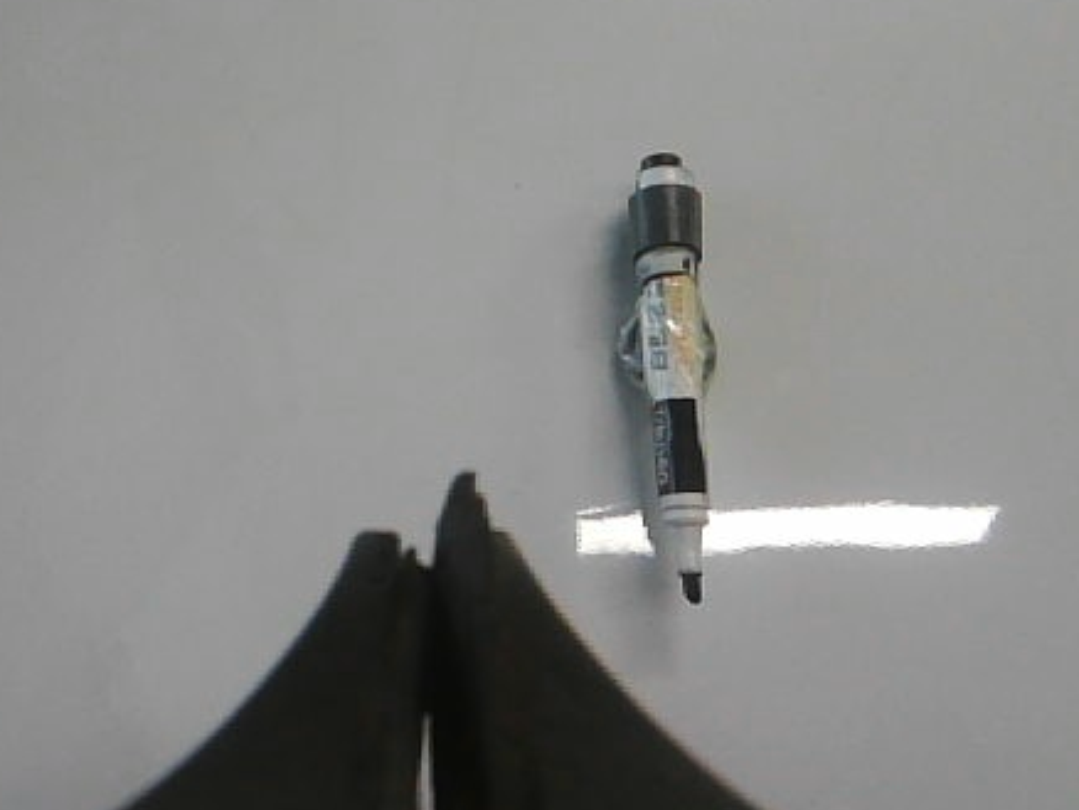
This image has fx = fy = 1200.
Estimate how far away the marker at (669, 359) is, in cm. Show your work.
Actual size ≈ 12.8 cm
Opposite edges: (663, 153), (677, 569)
Size in the image = √((677 - 663)² + (569 - 153)²) = 416 px
Depth = focal length · actual size / size in the image = 1200 · 12.8 / 416 = 36.9 cm
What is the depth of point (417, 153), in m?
0.41
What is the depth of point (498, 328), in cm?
39.3
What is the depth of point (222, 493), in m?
0.38
